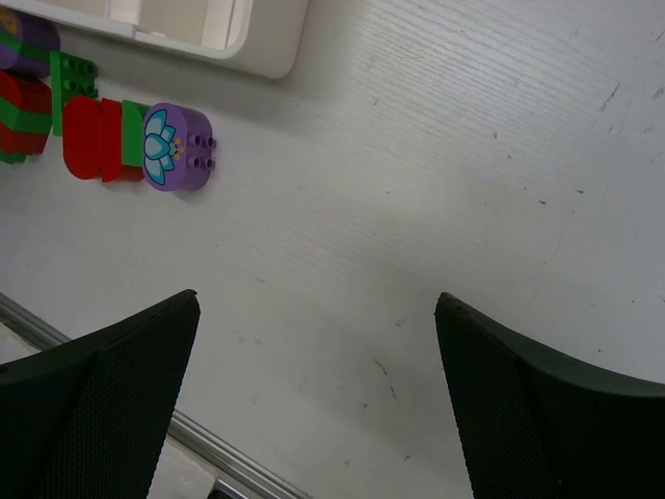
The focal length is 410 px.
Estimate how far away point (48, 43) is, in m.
0.333
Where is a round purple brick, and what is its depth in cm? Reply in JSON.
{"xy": [179, 162], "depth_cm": 29.3}
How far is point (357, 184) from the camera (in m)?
0.291
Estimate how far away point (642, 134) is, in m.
0.237
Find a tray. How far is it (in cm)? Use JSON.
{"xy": [268, 44], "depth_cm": 23.3}
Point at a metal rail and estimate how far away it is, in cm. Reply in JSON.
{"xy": [238, 462], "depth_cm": 36.7}
